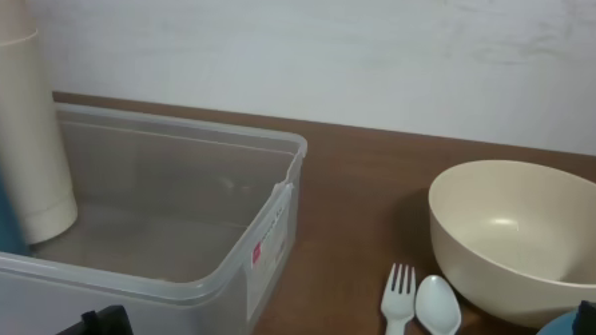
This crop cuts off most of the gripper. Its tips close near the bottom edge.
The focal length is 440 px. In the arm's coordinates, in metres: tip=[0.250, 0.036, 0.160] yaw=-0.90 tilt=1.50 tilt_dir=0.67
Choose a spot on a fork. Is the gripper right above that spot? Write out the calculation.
Fork: at (397, 299)
Where the gripper would land: below the image
Offset right in the image ≈ 0.049 m
Offset up in the image ≈ 0.176 m
Image right, in the arm's axes = (cos(yaw), sin(yaw)) = (cos(-0.90), sin(-0.90)) = (0.622, -0.783)
Image up, in the arm's axes = (-sin(yaw), cos(yaw)) = (0.783, 0.622)
Move = offset right * image right + offset up * image up = 0.049 * (0.622, -0.783) + 0.176 * (0.783, 0.622) = (0.168, 0.071) m
Goal = tip + move = (0.250, 0.036) + (0.168, 0.071) = (0.418, 0.107) m
Distance to move = sqrt(0.168^2 + 0.071^2) = 0.182 m
Lined up (within 0.02 m)? 0.182 >= 0.02, so no
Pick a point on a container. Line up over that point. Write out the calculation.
Container: at (175, 246)
Where the gripper would land: below the image
Offset right in the image ≈ -0.140 m
Offset up in the image ≈ 0.235 m
Image right, in the arm's axes = (cos(yaw), sin(yaw)) = (cos(-0.90), sin(-0.90)) = (0.622, -0.783)
Image up, in the arm's axes = (-sin(yaw), cos(yaw)) = (0.783, 0.622)
Move = offset right * image right + offset up * image up = -0.140 * (0.622, -0.783) + 0.235 * (0.783, 0.622) = (0.097, 0.256) m
Goal = tip + move = (0.250, 0.036) + (0.097, 0.256) = (0.347, 0.292) m
Distance to move = sqrt(0.097^2 + 0.256^2) = 0.274 m
Lined up before the move (within 0.02 m)? 0.274 >= 0.02, so no
